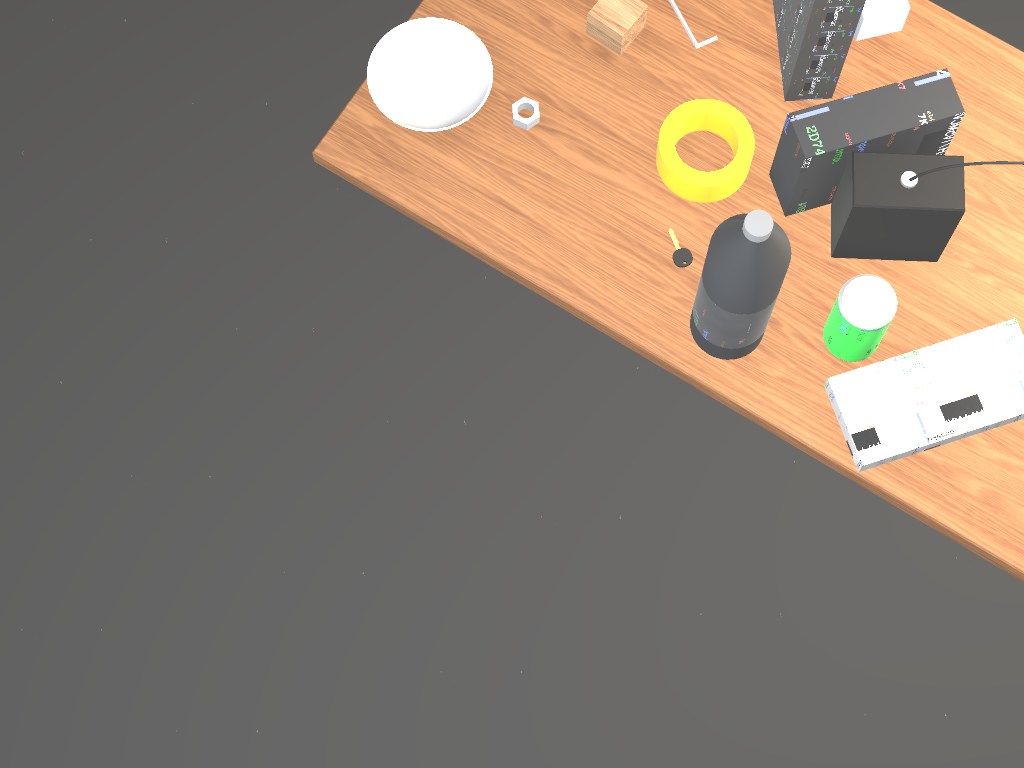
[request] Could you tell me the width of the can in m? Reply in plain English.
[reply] I'd estimate 0.06 metres.
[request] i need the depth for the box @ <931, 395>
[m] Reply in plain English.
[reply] 2.33 metres from the camera.
